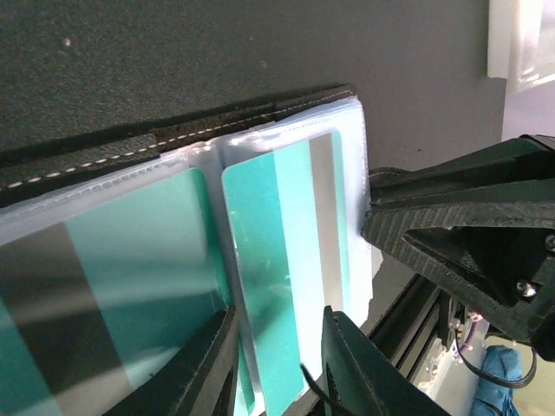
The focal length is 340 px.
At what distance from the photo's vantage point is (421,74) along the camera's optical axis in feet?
0.707

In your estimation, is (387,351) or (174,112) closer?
(174,112)

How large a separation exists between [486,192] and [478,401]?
71.6 centimetres

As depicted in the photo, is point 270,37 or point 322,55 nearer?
point 270,37

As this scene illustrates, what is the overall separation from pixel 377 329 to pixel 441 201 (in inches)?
4.97

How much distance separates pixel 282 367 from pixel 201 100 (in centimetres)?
8.6

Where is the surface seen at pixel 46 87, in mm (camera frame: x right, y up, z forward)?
(-43, 23, 63)

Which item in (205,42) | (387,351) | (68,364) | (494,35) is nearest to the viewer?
(68,364)

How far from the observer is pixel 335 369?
7.5 centimetres

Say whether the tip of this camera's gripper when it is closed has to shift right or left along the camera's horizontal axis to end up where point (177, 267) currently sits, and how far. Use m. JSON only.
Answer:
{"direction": "left", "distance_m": 0.025}

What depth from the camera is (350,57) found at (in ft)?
0.480

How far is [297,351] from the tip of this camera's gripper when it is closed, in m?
0.026

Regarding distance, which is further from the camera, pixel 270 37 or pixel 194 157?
pixel 270 37

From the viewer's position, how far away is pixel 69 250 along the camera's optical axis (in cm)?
6.5

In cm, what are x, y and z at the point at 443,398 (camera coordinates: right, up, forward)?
(19.2, -21.7, 38.9)

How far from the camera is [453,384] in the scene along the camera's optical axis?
1.418ft

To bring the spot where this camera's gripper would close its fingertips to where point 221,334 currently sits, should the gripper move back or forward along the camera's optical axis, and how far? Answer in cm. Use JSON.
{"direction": "back", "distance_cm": 2.1}

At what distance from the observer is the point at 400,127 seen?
0.199 metres

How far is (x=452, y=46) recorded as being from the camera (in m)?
0.263

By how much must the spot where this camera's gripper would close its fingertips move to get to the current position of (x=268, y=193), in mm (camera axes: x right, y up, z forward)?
(-3, 38, 0)

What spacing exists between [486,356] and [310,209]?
2.553 feet

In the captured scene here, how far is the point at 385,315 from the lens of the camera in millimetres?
228

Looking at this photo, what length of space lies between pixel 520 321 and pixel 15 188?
0.161 m

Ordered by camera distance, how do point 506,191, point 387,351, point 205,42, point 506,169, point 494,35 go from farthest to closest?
point 494,35, point 387,351, point 506,169, point 506,191, point 205,42

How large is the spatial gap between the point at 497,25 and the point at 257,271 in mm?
390

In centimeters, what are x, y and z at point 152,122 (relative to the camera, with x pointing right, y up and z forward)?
(-3.0, 2.1, 8.0)

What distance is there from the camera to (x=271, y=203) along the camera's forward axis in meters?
0.097
